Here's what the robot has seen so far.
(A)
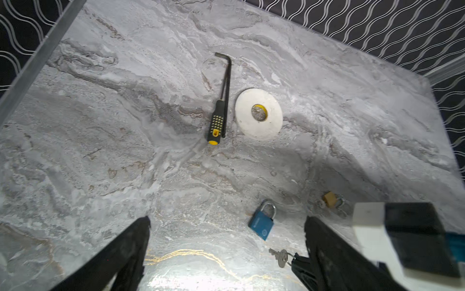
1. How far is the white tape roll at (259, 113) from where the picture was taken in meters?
It's about 0.382 meters away.
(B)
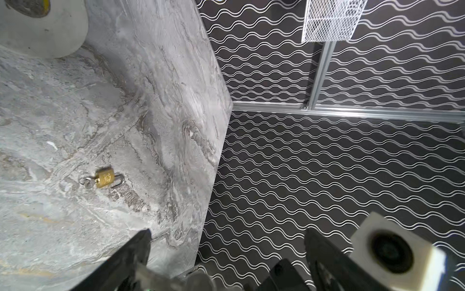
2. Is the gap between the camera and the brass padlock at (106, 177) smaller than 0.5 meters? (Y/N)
Y
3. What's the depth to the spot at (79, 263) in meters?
About 0.258 meters.
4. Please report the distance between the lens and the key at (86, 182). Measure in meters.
0.252 meters, roughly.
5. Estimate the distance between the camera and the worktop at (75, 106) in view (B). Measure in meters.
Estimated at 0.232 meters.
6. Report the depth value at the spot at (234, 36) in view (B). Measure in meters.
The depth is 0.593 meters.
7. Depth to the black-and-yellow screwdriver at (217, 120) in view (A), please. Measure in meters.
The depth is 0.320 meters.
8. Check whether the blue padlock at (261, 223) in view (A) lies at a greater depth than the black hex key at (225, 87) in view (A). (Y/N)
N
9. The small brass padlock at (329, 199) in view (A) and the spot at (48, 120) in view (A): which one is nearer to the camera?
That would be the spot at (48, 120) in view (A).
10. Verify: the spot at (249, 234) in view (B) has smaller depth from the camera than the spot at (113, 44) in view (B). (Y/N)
N
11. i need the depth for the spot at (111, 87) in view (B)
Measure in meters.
Close to 0.276 meters.
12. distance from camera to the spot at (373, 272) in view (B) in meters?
Estimated at 0.103 meters.
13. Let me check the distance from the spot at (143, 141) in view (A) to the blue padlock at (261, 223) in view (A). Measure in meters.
Somewhere around 0.258 meters.
